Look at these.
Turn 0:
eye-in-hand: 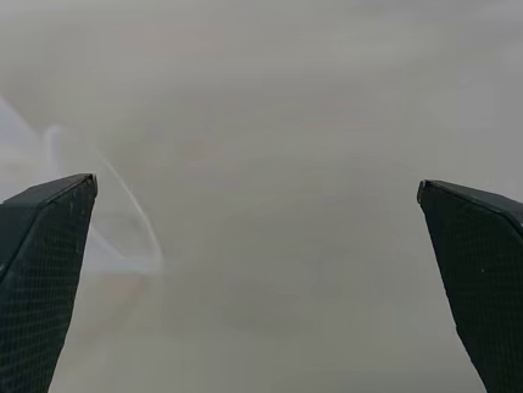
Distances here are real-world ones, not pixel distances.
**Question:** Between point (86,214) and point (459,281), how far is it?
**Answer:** around 0.072m

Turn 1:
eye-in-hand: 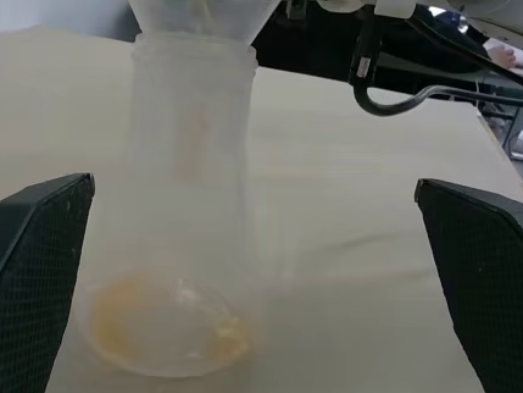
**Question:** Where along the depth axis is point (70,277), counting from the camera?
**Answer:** around 0.084m

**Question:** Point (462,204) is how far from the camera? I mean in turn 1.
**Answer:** around 0.089m

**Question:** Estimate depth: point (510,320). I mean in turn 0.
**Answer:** around 0.075m

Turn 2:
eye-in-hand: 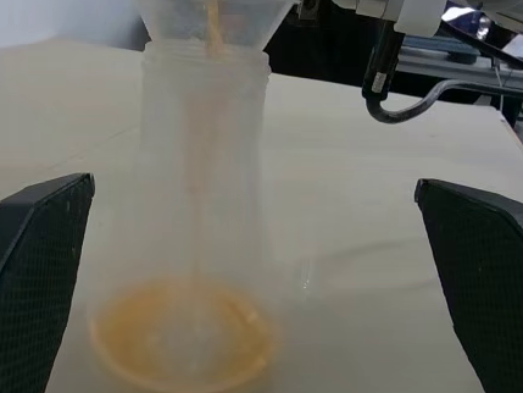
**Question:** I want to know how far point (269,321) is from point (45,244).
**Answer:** around 0.188m

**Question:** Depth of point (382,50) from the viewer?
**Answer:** around 0.211m

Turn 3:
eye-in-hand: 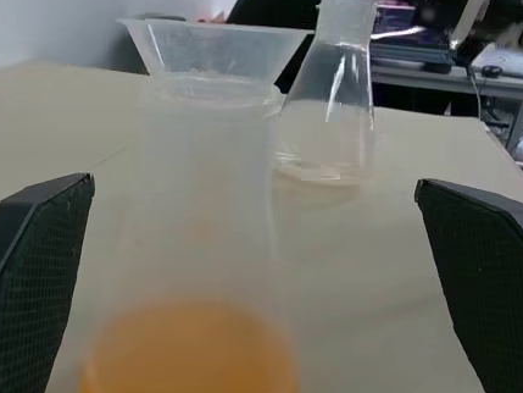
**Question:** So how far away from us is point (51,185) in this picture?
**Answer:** around 0.084m

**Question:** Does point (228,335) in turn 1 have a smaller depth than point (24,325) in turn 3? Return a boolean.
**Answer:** false

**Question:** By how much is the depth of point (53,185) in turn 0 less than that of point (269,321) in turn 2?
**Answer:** 0.161m

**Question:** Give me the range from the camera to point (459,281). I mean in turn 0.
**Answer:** around 0.090m

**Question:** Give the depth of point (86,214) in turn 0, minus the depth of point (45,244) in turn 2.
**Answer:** 0.023m

